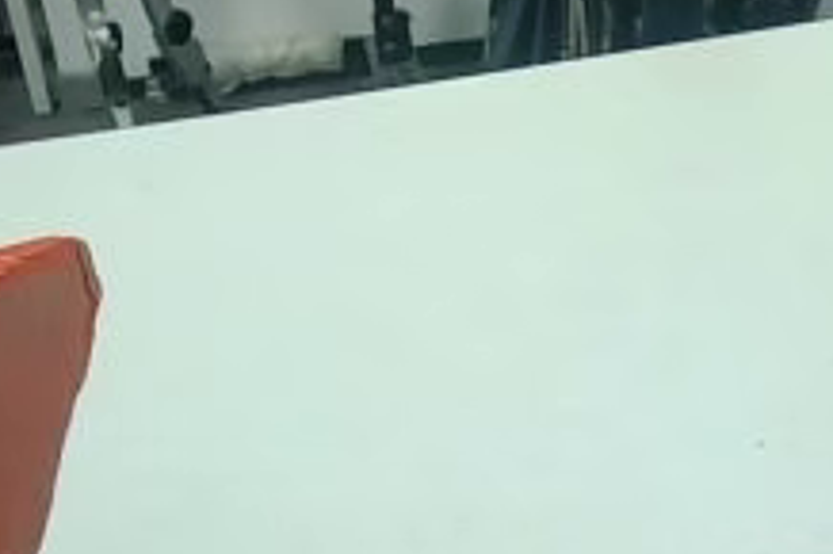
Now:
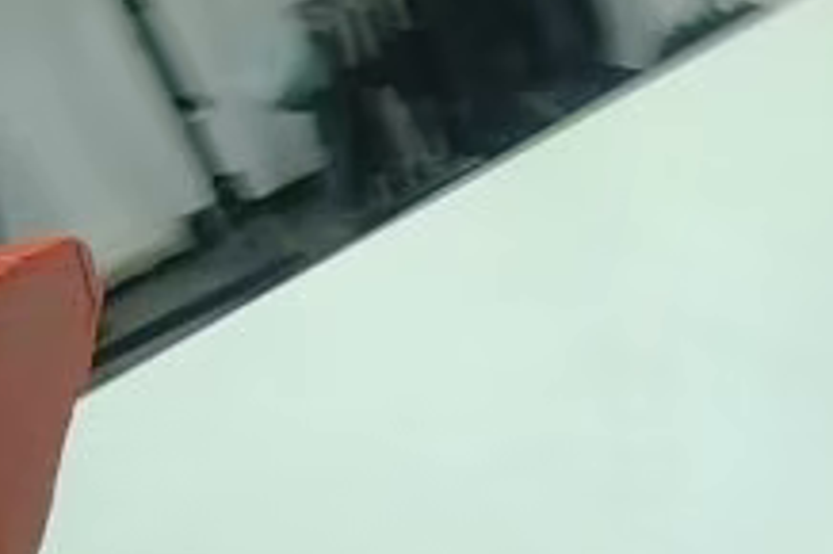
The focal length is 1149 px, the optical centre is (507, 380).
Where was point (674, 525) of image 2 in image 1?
[680, 398]
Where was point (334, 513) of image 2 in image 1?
[363, 288]
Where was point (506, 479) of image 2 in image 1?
[537, 311]
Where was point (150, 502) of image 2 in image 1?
[198, 225]
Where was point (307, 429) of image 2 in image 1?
[369, 212]
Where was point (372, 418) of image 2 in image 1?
[434, 222]
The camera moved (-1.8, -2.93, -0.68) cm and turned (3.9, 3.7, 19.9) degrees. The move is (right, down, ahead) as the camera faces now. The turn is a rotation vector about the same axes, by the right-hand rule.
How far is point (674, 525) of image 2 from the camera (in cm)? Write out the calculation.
Same point in image 1: (680, 398)
Lens distortion: small
Without the rotation = (680, 398) rotated by (-3.9, -3.7, -19.9) degrees = (616, 427)
Parallax in y = 427 - 525 = -98 px
Pixels from centre = 427 - 380 = 47 px
Depth = (focal length · move down - pixels from centre · move ahead) / parallax = (1149 · (-2.93) - 47 · (-0.68)) / (-98) = (-3366.57 - (-31.96)) / (-98) = -3334.61 / (-98) = 34.0 cm
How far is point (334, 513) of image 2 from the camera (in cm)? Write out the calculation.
Same point in image 1: (363, 288)
Lens distortion: small
Without the rotation = (363, 288) rotated by (-3.9, -3.7, -19.9) degrees = (279, 432)
Parallax in y = 432 - 513 = -81 px
Pixels from centre = 432 - 380 = 52 px
Depth = (focal length · move down - pixels from centre · move ahead) / parallax = (1149 · (-2.93) - 52 · (-0.68)) / (-81) = (-3366.57 - (-35.36)) / (-81) = -3331.21 / (-81) = 41.1 cm
